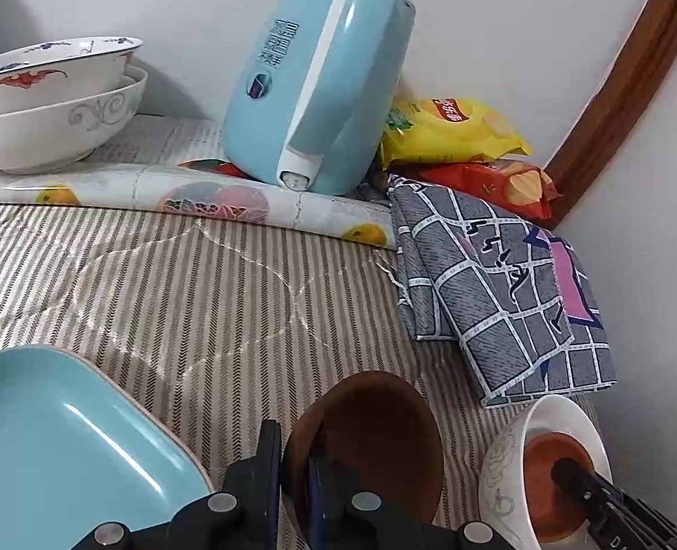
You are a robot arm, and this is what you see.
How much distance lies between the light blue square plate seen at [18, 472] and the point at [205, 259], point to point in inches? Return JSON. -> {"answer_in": 7.1}
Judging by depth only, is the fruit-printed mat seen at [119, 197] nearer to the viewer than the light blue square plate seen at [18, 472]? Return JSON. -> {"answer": false}
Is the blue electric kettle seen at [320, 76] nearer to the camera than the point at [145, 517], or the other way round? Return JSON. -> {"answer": "point at [145, 517]"}
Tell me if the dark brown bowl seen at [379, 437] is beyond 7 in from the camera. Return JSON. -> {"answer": false}
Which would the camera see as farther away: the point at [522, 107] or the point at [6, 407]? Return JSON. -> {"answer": "point at [522, 107]"}
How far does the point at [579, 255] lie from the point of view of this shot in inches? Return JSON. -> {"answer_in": 19.9}
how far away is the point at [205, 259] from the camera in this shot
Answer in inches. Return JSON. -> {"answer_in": 9.4}
